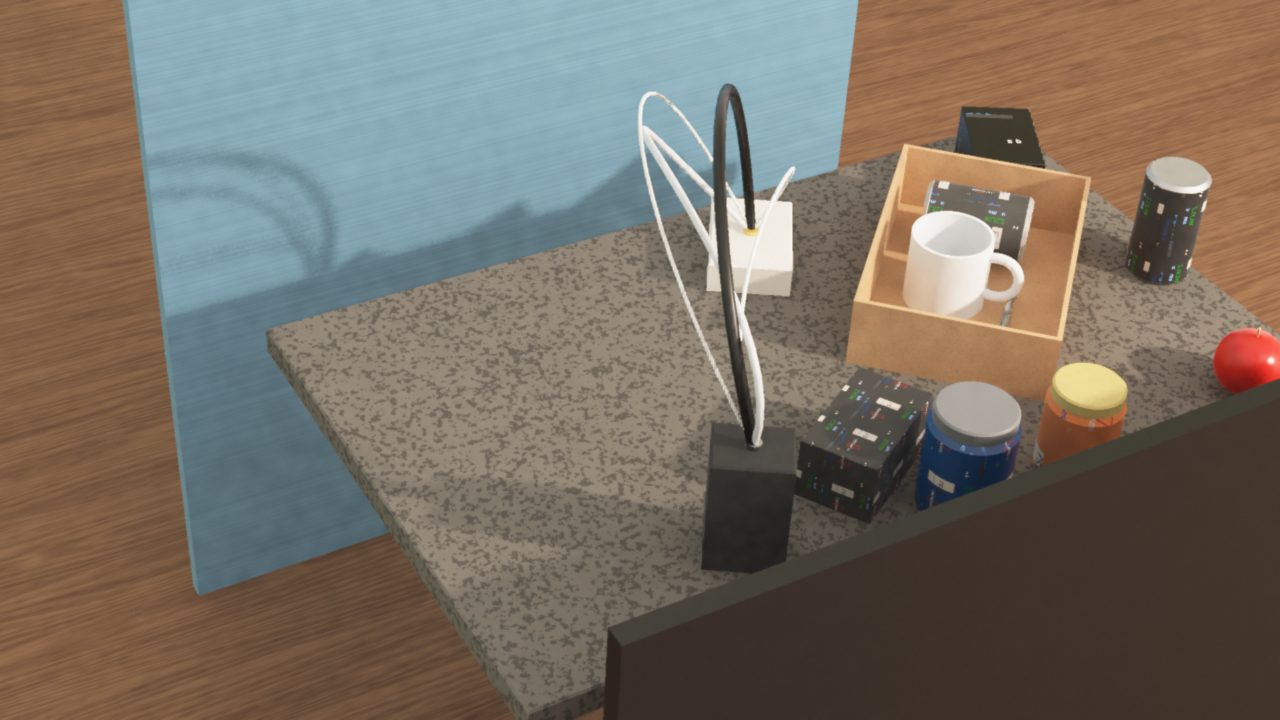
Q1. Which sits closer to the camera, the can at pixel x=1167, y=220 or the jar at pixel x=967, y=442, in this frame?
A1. jar

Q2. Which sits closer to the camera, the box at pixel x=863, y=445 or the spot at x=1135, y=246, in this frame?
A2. box at pixel x=863, y=445

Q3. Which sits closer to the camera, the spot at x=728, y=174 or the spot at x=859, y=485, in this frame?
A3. spot at x=859, y=485

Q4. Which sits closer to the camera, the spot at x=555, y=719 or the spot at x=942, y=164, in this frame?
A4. spot at x=555, y=719

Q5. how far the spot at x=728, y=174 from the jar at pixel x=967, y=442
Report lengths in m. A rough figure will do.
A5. 1.0

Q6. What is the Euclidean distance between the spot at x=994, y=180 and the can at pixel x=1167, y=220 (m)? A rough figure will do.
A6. 0.2

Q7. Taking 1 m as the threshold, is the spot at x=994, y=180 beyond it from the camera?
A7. Yes

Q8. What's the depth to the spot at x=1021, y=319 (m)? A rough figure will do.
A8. 2.1

